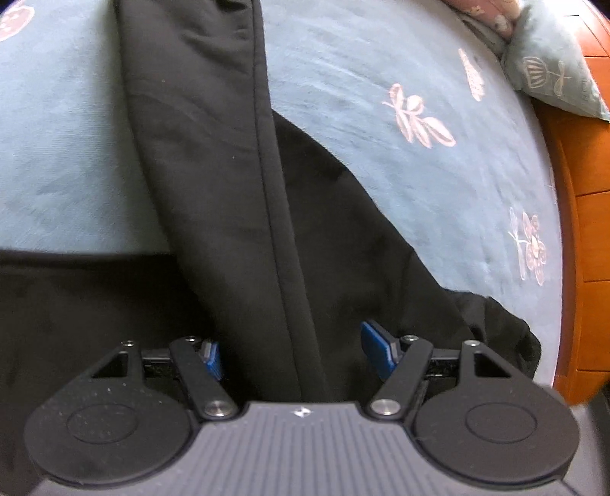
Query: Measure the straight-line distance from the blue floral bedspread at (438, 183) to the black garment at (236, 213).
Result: Estimated: 0.237 metres.
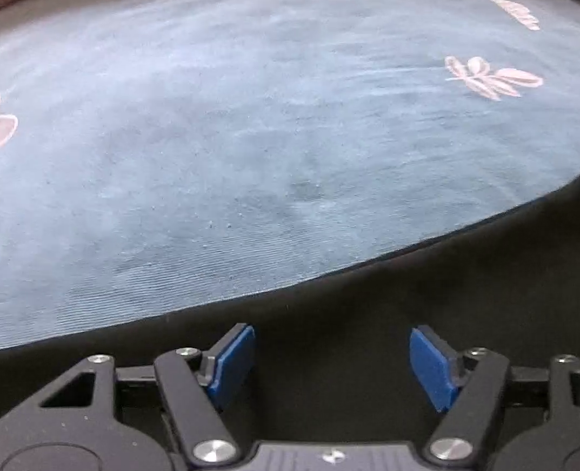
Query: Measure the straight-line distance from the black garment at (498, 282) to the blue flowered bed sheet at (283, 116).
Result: Estimated: 0.183 metres.
